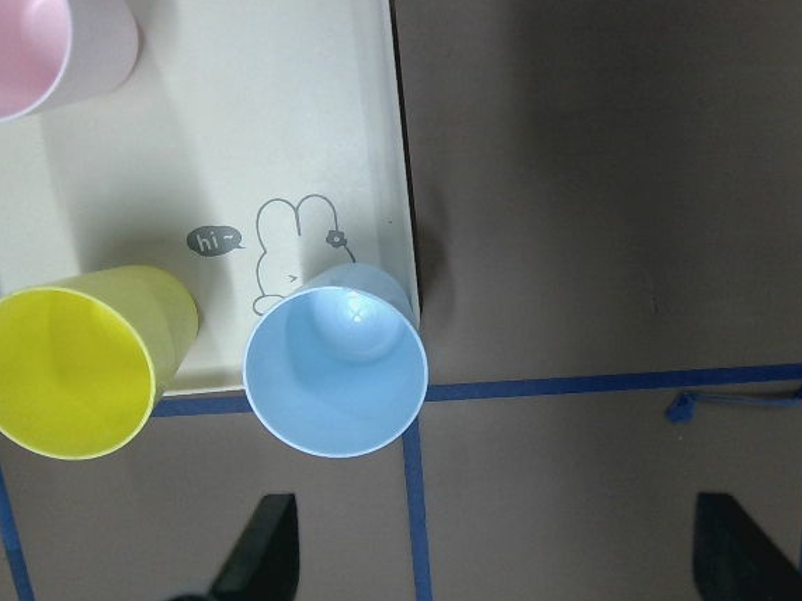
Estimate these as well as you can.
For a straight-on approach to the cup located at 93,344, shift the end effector 19 centimetres left and 0 centimetres up.
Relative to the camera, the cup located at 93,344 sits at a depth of 32 centimetres.
